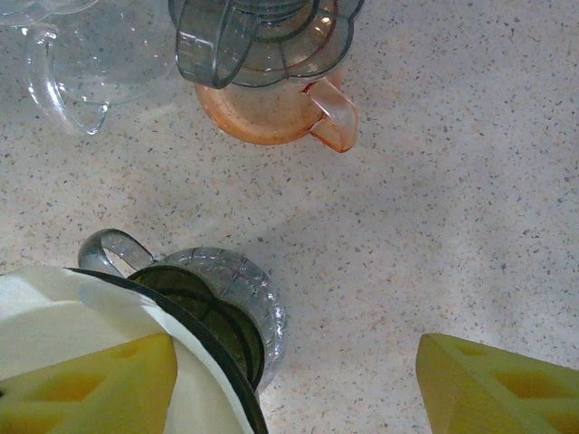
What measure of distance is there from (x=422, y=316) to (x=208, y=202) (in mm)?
177

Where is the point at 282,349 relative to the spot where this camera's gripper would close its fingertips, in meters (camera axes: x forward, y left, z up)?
(0.161, 0.007, -0.058)

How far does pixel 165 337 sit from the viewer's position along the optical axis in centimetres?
8.6

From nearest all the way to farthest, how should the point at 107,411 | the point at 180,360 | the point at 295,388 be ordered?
the point at 107,411, the point at 180,360, the point at 295,388

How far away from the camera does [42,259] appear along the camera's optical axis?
252 mm

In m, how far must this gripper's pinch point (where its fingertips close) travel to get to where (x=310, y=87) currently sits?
0.15

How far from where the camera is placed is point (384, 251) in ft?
0.85

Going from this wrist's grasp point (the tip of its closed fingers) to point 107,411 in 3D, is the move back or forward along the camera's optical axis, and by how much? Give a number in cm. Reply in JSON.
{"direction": "back", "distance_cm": 3.2}

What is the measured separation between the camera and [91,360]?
0.07 metres

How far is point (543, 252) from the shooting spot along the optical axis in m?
0.26

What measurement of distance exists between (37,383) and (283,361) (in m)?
0.20

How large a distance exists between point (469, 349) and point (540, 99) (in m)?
0.27

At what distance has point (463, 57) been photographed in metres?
0.27

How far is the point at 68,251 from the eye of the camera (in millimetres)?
253

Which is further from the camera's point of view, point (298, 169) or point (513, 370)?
point (298, 169)

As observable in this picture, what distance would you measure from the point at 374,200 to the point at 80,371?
22.2cm

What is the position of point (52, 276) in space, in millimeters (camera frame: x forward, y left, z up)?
(74, 50, -12)

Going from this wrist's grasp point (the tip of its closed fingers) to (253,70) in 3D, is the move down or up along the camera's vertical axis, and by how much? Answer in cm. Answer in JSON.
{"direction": "up", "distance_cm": 10.6}

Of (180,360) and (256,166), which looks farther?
(256,166)

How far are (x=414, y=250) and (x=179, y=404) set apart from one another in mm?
208

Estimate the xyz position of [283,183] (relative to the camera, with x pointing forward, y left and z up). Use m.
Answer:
(0.261, 0.005, 0.028)

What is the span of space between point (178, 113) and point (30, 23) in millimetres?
98

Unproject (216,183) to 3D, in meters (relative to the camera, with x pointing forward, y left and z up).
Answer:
(0.259, 0.054, 0.027)

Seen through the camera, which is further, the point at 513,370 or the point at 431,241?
the point at 431,241

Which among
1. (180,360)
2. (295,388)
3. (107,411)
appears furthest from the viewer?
(295,388)

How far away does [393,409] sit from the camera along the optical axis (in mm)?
254

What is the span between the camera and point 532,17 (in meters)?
0.27
